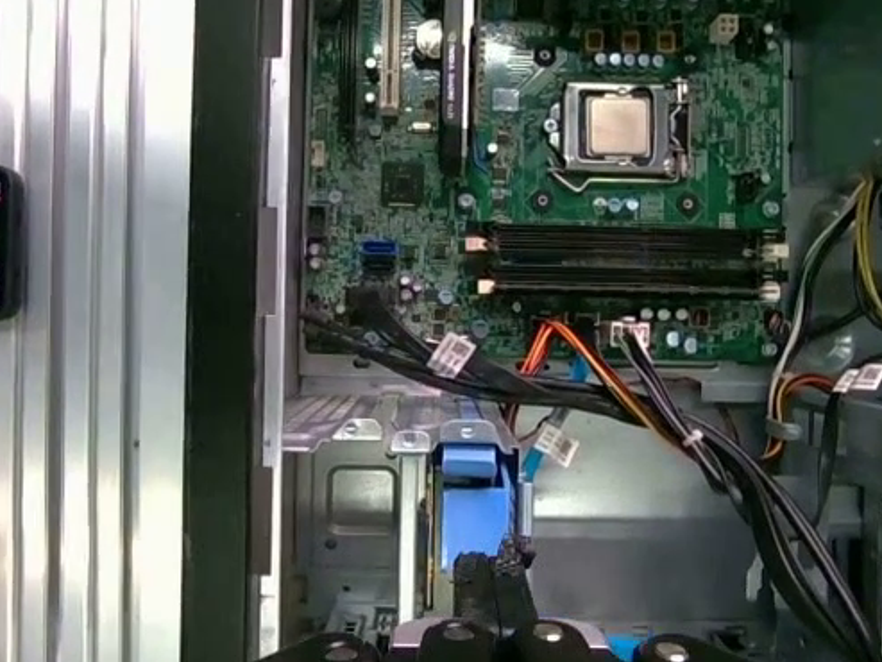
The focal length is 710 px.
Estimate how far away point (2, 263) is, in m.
0.357
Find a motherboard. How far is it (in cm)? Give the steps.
Location: (548, 65)
Endpoints: (311, 112), (785, 119)
Span in the image = sqrt((785 - 311)**2 + (119 - 112)**2) = 474 px
Actual span ~ 24.3 cm
Depth = focal length * actual span / span in the image = 710 * 24.3 / 474 = 36.4 cm
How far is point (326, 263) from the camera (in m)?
0.355
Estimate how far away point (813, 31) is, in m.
0.353
